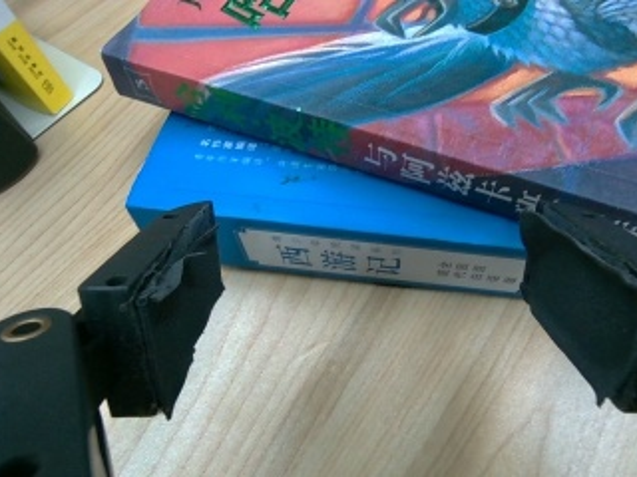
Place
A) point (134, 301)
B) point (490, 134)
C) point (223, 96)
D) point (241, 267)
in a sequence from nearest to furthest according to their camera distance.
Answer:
1. point (134, 301)
2. point (490, 134)
3. point (223, 96)
4. point (241, 267)

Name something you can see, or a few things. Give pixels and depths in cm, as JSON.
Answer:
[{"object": "blue book", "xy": [321, 199], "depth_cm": 12.1}, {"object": "illustrated book", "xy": [480, 102], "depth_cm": 10.9}]

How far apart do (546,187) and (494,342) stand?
5.1 centimetres

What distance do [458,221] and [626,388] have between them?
55mm

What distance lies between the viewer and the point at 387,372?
12.5 cm

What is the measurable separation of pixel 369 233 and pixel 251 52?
0.065 meters

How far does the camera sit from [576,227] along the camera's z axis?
78mm

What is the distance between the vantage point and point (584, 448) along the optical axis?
4.23 inches

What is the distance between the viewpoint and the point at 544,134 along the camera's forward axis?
102 millimetres

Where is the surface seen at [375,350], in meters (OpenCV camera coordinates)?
(0.017, 0.034, 0.128)

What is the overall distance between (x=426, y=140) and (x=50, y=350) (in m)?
0.088

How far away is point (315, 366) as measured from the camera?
12.9 cm

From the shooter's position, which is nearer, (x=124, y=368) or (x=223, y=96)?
(x=124, y=368)

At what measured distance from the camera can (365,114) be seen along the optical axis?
113 mm

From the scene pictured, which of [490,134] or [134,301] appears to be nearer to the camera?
[134,301]

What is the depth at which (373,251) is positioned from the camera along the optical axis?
12.1cm

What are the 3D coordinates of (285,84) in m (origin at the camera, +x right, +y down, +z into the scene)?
(-0.009, -0.043, 0.122)

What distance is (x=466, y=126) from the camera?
0.106 meters
